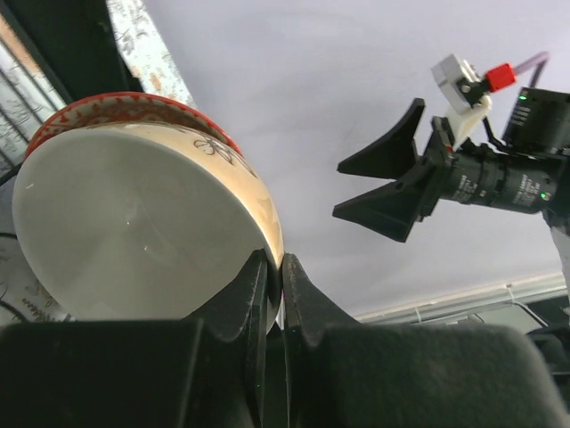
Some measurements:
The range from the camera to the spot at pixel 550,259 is 76 cm.
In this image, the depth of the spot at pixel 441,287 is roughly 81 cm.
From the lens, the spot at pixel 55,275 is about 16 cm away.
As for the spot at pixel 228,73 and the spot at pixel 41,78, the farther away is the spot at pixel 228,73.
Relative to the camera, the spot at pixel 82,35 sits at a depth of 19 cm.
